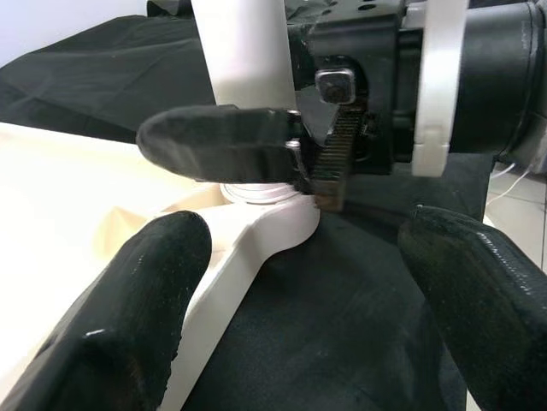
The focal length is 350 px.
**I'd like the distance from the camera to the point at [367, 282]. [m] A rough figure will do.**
Around 0.18 meters.

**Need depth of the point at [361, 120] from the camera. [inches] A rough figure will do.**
Around 5 inches.

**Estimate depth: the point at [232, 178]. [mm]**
Around 122 millimeters.

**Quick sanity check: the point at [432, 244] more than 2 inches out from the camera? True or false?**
True.

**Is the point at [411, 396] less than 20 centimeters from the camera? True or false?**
True.

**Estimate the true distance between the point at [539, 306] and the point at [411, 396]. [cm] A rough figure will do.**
Around 11 centimeters.

